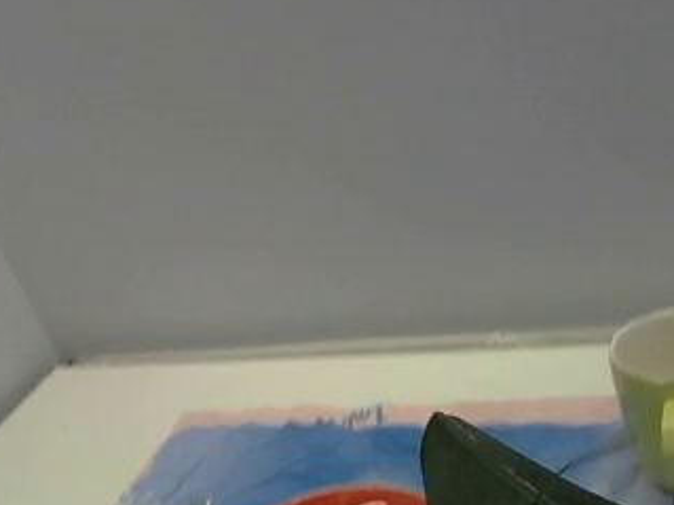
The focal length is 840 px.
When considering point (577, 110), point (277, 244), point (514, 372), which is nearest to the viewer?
point (577, 110)

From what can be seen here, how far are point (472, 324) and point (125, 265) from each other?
1.381ft

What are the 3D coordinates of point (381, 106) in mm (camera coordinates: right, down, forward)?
(37, -129, 778)

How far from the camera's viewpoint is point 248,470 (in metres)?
0.757

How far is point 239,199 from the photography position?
2.923 feet

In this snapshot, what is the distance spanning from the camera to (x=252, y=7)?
77.2 centimetres

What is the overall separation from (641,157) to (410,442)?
297 mm

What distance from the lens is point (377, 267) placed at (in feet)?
2.857

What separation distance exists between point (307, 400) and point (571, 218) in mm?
302

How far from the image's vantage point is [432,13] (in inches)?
28.30

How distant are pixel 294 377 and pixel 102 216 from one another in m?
0.306

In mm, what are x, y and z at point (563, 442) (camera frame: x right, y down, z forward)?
(173, 148, 667)

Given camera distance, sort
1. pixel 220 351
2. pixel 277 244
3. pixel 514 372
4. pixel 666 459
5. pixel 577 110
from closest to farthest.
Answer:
pixel 666 459, pixel 577 110, pixel 514 372, pixel 277 244, pixel 220 351

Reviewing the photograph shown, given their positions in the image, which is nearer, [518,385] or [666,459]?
[666,459]

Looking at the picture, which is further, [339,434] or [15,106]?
[15,106]

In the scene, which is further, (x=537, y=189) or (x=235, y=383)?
(x=235, y=383)

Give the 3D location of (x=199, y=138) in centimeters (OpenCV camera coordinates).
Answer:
(-14.3, -11.8, 86.8)

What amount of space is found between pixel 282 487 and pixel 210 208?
33.0 centimetres

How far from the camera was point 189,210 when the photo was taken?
92.2 cm

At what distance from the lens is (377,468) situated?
2.314 ft

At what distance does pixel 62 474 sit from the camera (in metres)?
0.861

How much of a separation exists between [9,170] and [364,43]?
49.5 cm

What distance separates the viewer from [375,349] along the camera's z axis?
0.893 m
